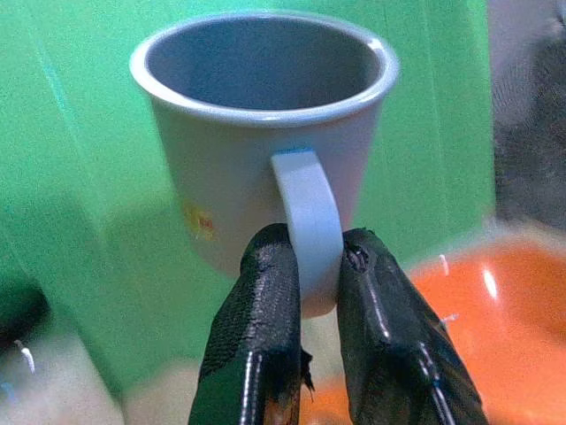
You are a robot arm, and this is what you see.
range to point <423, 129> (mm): 396
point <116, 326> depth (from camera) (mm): 319
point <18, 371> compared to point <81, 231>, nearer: point <18, 371>
